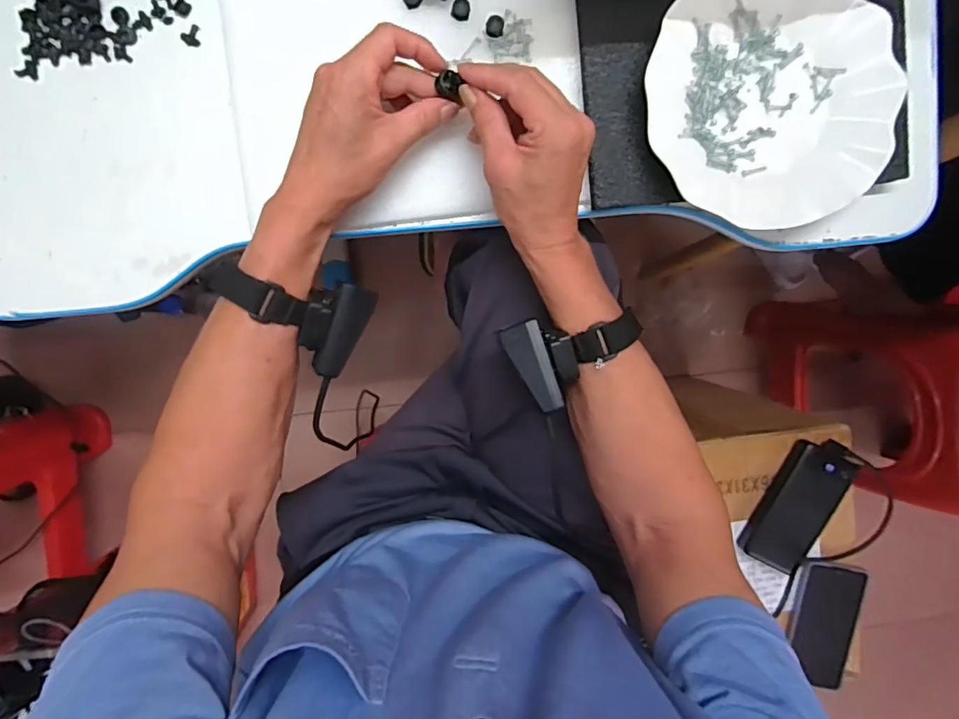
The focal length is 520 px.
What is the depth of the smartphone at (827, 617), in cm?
65.3
